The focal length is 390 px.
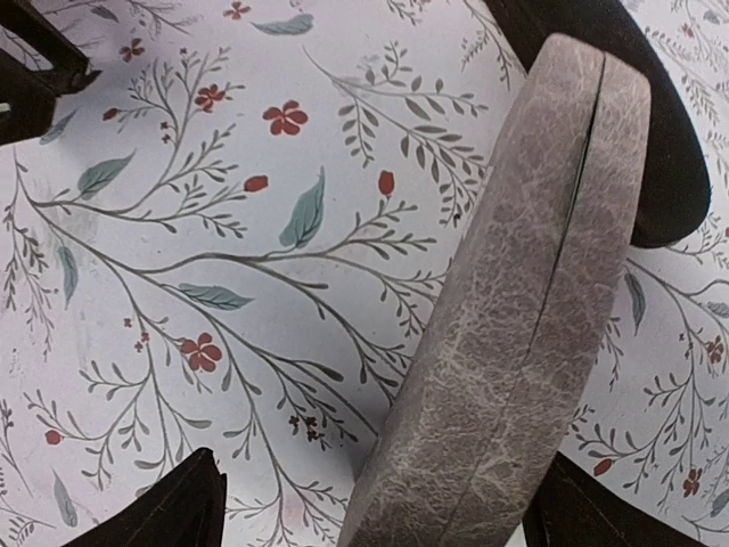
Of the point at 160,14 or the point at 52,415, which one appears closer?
the point at 52,415

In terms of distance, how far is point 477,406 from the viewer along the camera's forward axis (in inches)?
2.70

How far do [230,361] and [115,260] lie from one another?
0.208ft

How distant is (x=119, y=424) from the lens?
5.03 inches

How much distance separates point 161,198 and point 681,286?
0.241m

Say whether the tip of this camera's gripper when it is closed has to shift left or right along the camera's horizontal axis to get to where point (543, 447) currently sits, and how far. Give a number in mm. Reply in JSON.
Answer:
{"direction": "right", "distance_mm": 34}

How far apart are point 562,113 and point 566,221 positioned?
2.6 cm

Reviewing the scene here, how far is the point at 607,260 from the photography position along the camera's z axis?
6.9 centimetres

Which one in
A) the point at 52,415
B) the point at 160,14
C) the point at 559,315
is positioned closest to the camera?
the point at 559,315

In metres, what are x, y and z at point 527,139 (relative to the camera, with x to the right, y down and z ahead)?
(0.034, -0.028, 0.074)

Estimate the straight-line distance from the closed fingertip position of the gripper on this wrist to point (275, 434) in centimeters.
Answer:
5.3

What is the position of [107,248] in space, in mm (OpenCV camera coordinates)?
(-105, -9, 134)

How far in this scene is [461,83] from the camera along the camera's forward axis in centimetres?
15.0

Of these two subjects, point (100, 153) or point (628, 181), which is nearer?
point (628, 181)

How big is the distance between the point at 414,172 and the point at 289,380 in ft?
0.295

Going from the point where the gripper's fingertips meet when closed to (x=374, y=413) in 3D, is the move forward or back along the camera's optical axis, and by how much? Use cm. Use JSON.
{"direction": "forward", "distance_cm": 4.2}

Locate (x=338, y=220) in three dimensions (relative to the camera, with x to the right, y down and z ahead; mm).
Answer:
(-10, -18, 141)

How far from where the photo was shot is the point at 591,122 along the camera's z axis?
0.241ft

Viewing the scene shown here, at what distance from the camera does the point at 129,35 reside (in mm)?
144

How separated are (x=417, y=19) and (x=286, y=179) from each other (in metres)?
0.098

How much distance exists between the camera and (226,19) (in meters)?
0.147

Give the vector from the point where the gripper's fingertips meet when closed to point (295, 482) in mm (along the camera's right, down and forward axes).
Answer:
(-28, 28, 37)

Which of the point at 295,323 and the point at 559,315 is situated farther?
the point at 295,323

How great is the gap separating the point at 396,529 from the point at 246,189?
0.122 metres

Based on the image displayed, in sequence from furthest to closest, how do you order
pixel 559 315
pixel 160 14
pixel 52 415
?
pixel 160 14, pixel 52 415, pixel 559 315

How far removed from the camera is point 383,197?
143 mm

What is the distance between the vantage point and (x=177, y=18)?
0.146m
